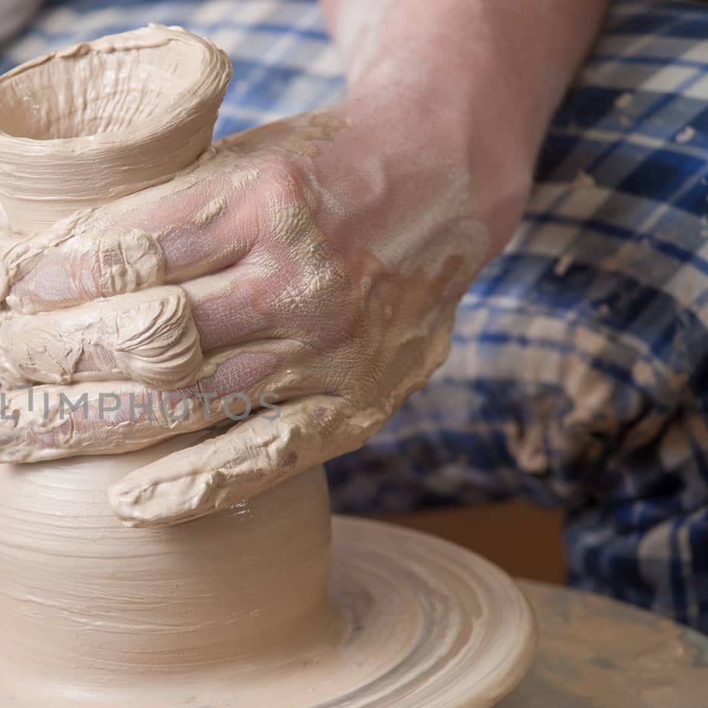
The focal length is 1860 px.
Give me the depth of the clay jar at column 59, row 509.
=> 56 centimetres
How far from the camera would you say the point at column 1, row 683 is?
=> 59 centimetres
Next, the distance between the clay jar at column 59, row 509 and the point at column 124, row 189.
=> 10 centimetres
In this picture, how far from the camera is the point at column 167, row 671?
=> 57 centimetres
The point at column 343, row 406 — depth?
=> 56 centimetres
